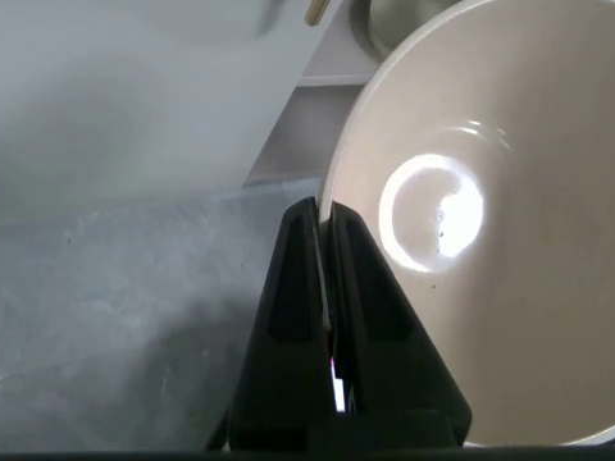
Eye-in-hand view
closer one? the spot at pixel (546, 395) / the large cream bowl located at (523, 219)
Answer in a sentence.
It's the spot at pixel (546, 395).
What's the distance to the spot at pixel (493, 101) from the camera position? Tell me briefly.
Estimated at 0.16 m.
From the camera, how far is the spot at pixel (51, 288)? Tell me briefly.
0.63 m.
